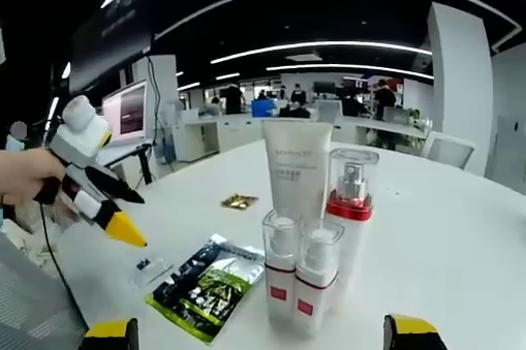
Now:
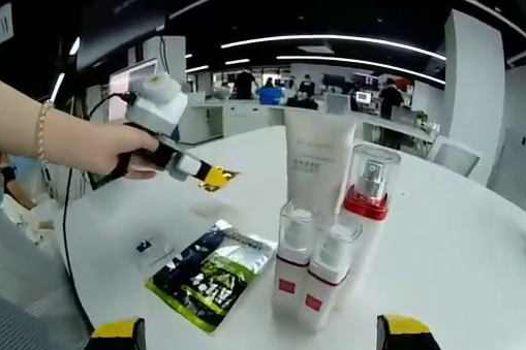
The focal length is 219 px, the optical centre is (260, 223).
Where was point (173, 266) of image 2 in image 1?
[171, 282]
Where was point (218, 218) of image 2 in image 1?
[213, 232]
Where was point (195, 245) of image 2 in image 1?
[192, 260]
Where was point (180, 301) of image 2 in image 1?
[178, 315]
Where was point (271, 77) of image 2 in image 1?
[263, 89]
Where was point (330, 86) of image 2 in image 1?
[321, 93]
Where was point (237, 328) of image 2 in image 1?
[234, 337]
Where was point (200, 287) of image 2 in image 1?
[198, 300]
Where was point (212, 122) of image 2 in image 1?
[207, 138]
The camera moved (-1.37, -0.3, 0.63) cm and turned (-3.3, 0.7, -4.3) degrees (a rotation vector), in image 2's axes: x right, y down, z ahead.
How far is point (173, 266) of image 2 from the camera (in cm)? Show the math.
In image 1: (171, 282)
Lens distortion: too large to triangulate
Estimated depth ≈ 27.1 cm
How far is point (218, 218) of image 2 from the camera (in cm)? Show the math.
In image 1: (213, 232)
Lens distortion: small
Without the rotation = (213, 232) rotated by (3.3, -0.7, 4.3) degrees = (210, 216)
Parallax in x = 210 - 218 = -8 px, too small to triangulate
Estimated depth ≈ 37.3 cm
